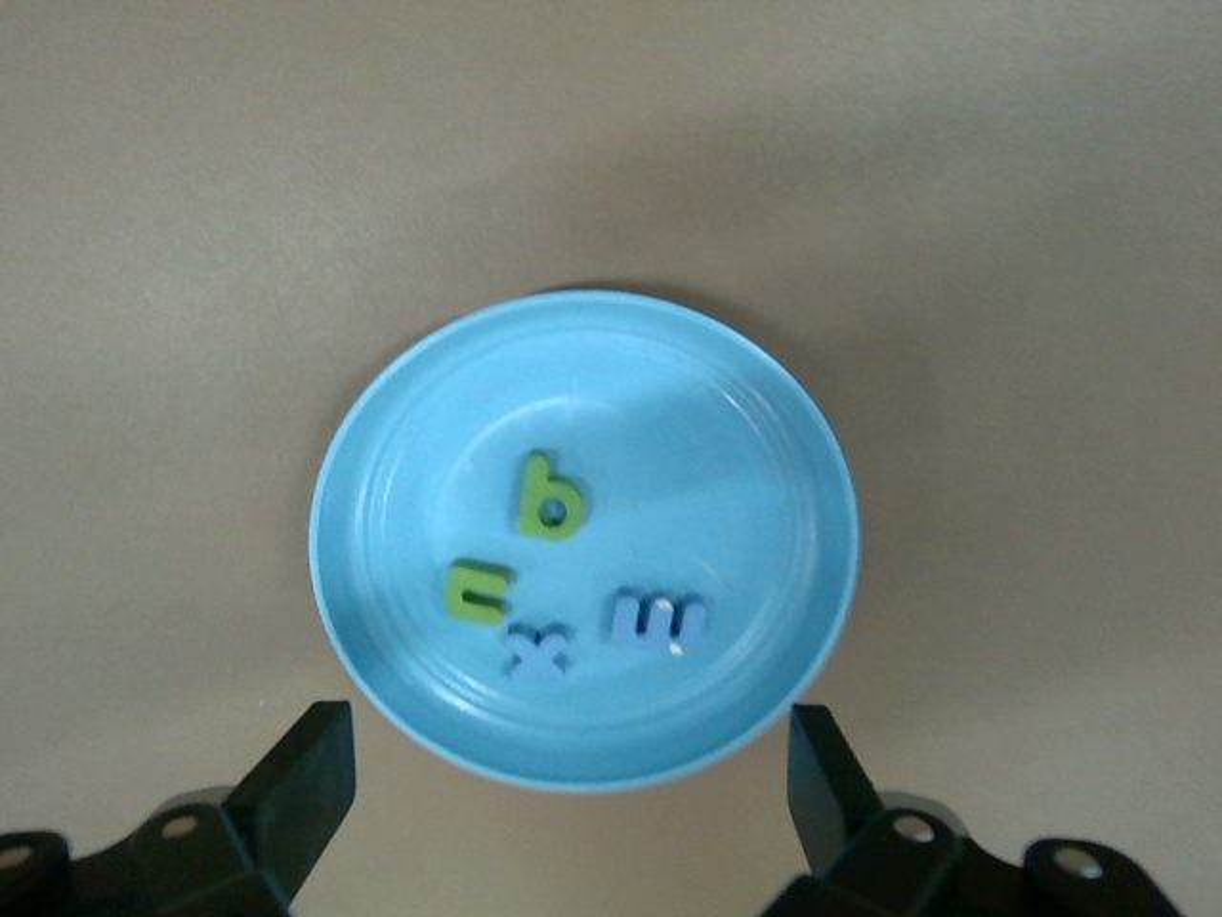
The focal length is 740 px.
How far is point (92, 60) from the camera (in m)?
0.235
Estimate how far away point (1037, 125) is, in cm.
25.7
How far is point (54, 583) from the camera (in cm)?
28.9
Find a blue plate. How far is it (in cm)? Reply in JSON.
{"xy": [764, 459], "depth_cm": 28.1}
